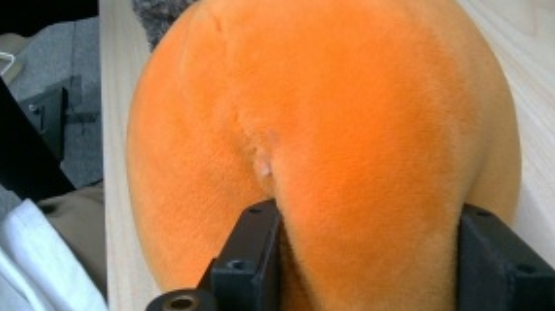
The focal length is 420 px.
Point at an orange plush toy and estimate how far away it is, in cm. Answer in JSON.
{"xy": [324, 100], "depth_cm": 8.8}
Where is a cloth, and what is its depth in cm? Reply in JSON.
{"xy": [6, 298], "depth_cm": 25.6}
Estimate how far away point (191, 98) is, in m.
0.095
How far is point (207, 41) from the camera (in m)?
0.094
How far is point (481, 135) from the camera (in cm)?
9.4
